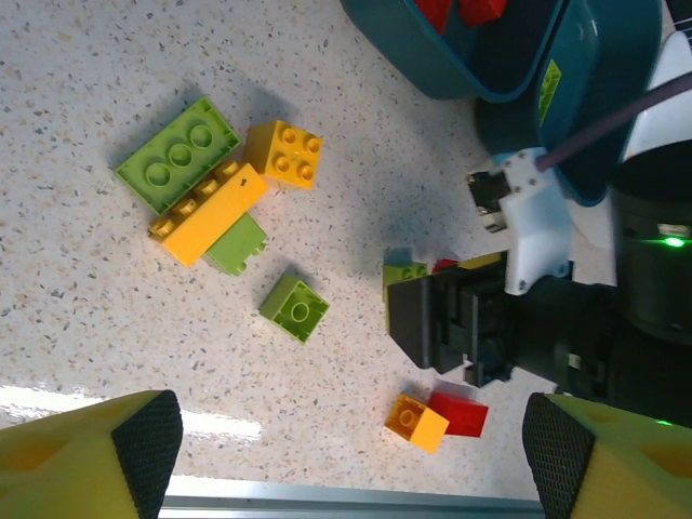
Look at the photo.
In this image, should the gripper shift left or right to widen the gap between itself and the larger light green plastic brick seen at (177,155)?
right
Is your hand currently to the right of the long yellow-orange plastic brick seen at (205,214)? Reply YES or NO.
YES
